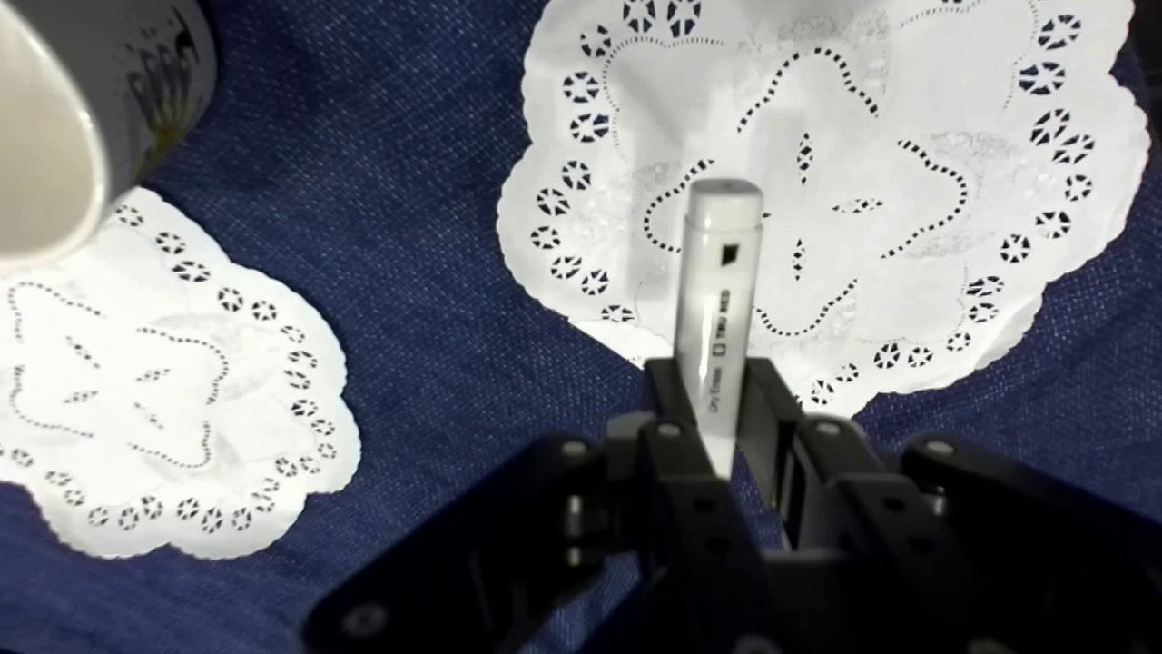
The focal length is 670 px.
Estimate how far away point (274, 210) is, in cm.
27.8
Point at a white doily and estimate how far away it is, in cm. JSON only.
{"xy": [930, 123], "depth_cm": 24.7}
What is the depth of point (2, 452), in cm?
38.0
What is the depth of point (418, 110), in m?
0.249
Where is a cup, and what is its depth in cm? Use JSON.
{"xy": [106, 60], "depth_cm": 17.6}
